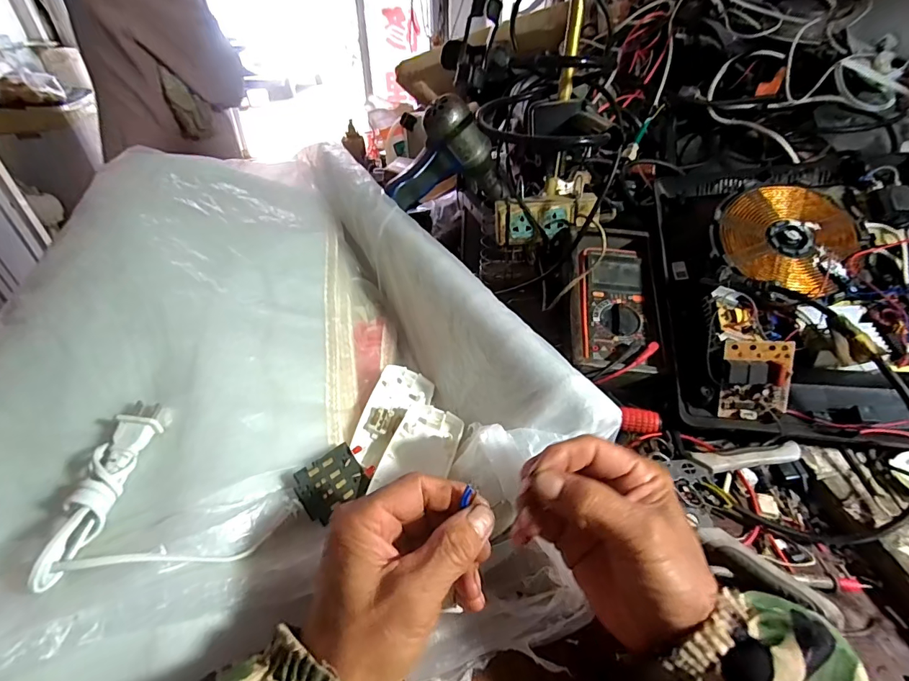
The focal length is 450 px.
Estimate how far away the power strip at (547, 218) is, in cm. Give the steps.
Opposite edges: (494, 225), (575, 215)
Actual size ≈ 10.6 cm
Size in the image = √((575 - 494)² + (225 - 215)²) = 82 px
Depth = focal length · actual size / size in the image = 450 · 10.6 / 82 = 58.2 cm
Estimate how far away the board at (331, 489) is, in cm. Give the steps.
Opposite edges: (301, 505), (360, 464)
Actual size ≈ 5.3 cm
Size in the image = √((360 - 301)² + (505 - 464)²) = 72 px
Depth = focal length · actual size / size in the image = 450 · 5.3 / 72 = 33.1 cm
